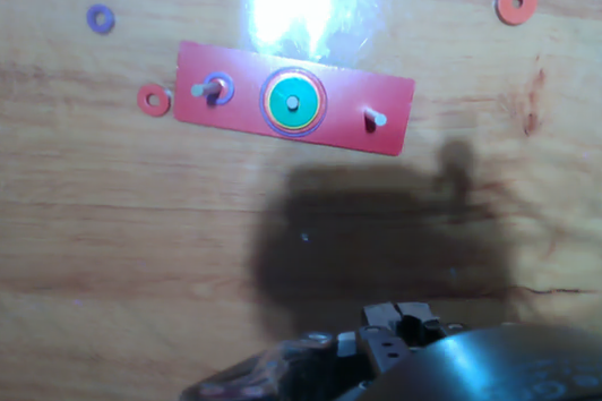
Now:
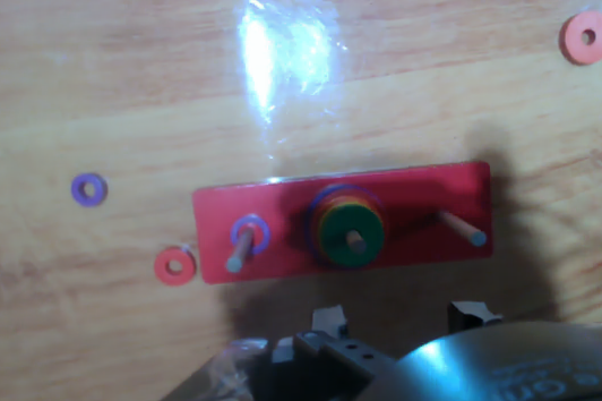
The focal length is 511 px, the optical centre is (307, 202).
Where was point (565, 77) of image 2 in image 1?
[493, 30]
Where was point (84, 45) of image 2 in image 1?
out of view
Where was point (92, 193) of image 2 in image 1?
[102, 22]
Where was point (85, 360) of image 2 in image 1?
[66, 158]
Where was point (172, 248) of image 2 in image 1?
[155, 85]
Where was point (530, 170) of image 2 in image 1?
[447, 97]
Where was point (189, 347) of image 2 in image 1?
[151, 169]
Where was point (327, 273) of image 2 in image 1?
[271, 139]
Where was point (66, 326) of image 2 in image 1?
[57, 126]
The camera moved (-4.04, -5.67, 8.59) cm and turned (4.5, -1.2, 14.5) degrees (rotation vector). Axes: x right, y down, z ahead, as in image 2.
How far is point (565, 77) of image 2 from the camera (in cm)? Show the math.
Same point in image 1: (493, 30)
Lens distortion: small
With the camera's turn undone = (493, 30) rotated by (-4.5, 1.2, -14.5) degrees = (457, 31)
Shift in x = 457 - 565 = -108 px
Pixels from centre = 457 - 307 = 150 px
Depth = (focal length · move right - pixels from centre · move ahead) / shift = (511 · (-4.04) - 150 · 8.59) / (-108) = (-2064.44 - 1288.5) / (-108) = -3352.94 / (-108) = 31.0 cm
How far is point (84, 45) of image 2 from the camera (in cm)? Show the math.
Same point in image 1: out of view, so can't triangulate
Estimated depth ≈ 30.1 cm
